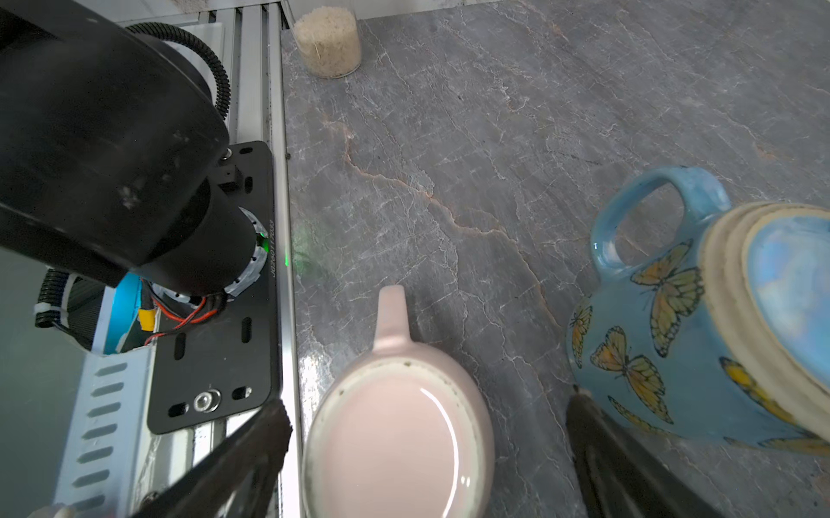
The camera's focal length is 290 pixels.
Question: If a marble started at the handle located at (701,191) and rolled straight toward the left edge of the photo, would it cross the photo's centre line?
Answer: yes

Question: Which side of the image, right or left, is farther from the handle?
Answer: left

